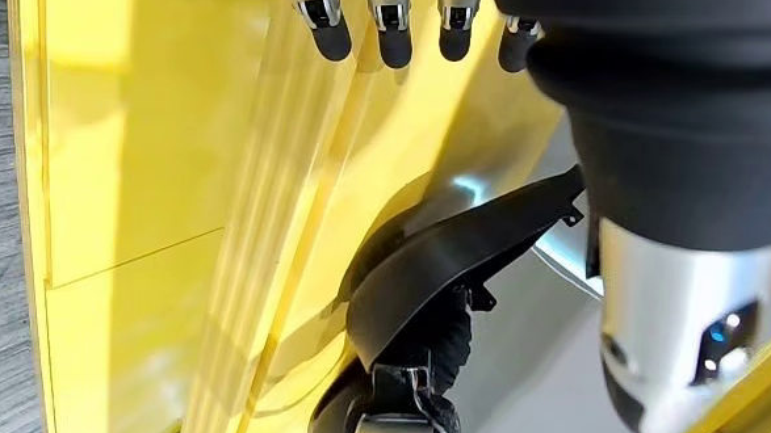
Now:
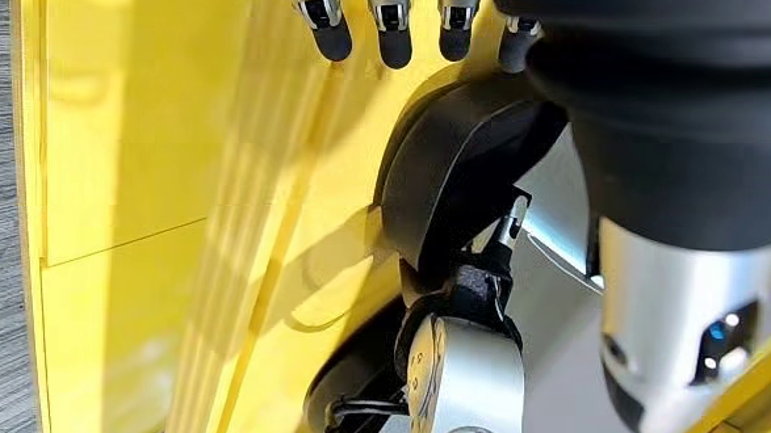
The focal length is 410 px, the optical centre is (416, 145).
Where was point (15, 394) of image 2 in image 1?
[19, 406]
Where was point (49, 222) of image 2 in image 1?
[52, 242]
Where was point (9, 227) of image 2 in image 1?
[12, 245]
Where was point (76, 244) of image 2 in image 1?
[80, 263]
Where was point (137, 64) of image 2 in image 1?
[138, 82]
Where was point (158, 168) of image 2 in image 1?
[161, 184]
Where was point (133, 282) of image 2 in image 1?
[137, 297]
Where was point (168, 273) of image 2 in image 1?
[173, 287]
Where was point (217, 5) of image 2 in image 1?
[218, 20]
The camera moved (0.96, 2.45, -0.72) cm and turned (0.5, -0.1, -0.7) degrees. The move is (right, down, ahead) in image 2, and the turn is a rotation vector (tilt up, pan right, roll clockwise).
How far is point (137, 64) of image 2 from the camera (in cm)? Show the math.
In image 1: (138, 82)
Lens distortion: small
Corrected for the turn = (138, 82) rotated by (-0.5, 0.1, 0.7) degrees = (140, 82)
Parallax in y = 82 - 64 = 18 px
Pixels from centre = 82 - 145 = -63 px
Depth = (focal length * move down - pixels from centre * move ahead) / parallax = (410 * 2.45 - (-63) * (-0.72)) / 18 = (1004.5 - 45.36) / 18 = 959.14 / 18 = 53.3 cm
